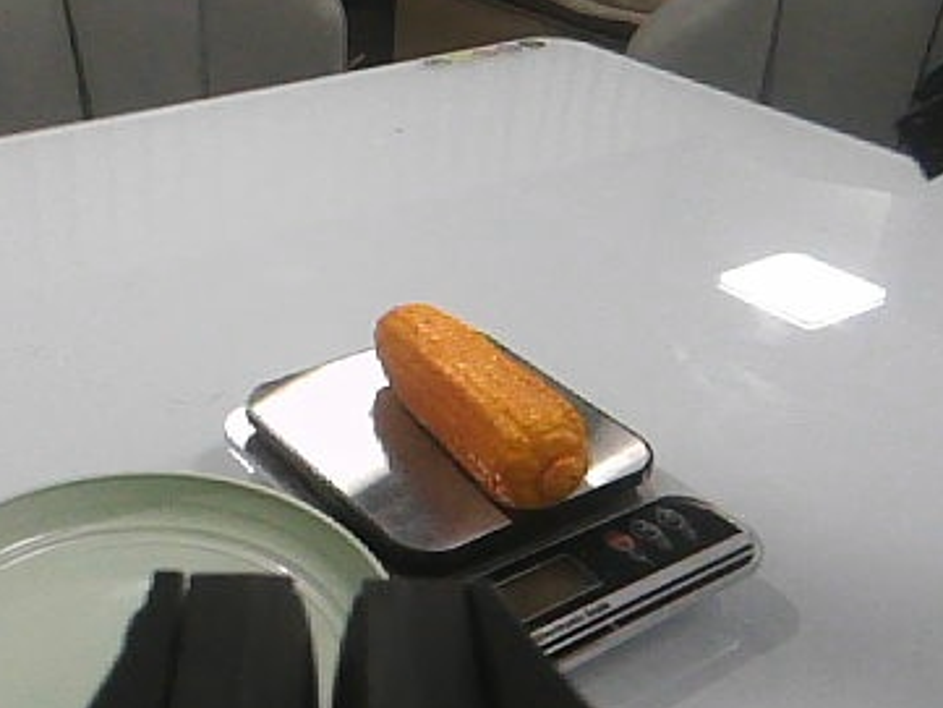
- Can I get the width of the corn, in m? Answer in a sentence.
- From the image, the width of the corn is estimated at 0.046 meters.
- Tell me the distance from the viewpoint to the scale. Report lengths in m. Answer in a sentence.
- The distance from the camera to the scale is 0.501 meters.
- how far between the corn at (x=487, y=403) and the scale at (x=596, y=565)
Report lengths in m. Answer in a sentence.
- The 3D distance between the corn at (x=487, y=403) and the scale at (x=596, y=565) comes to 0.076 meters.
